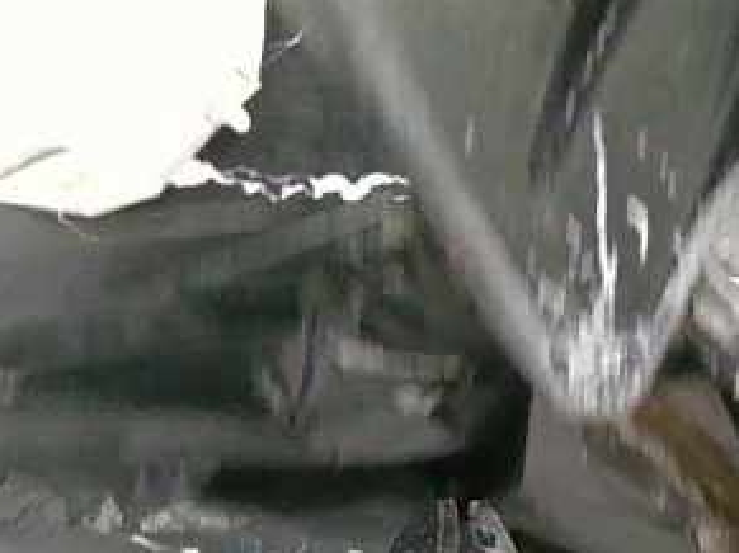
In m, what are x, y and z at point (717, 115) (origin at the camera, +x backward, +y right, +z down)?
(-0.102, 0.036, -0.017)

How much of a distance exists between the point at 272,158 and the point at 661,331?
0.803 ft

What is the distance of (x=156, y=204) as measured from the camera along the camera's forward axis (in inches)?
13.73

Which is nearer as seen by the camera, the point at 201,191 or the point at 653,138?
the point at 653,138

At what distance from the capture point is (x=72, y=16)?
0.274 m

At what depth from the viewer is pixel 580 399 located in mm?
115

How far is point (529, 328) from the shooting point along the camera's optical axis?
0.108 meters

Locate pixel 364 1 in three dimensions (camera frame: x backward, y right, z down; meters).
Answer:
(-0.081, 0.000, -0.021)

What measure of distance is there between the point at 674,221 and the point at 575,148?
1.7cm

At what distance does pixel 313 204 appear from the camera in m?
0.341

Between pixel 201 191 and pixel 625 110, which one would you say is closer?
pixel 625 110

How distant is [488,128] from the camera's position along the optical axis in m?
0.093

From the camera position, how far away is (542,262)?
10.4 centimetres

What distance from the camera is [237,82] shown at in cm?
32.8

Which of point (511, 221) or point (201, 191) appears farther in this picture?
point (201, 191)

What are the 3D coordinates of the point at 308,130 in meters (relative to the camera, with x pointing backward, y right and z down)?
(-0.345, -0.020, -0.048)

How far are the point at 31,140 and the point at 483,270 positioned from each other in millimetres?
211

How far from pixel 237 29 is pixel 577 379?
0.748 ft

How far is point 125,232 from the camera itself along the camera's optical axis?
13.73 inches

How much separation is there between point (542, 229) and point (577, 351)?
0.017 meters

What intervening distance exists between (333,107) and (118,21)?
0.086 m
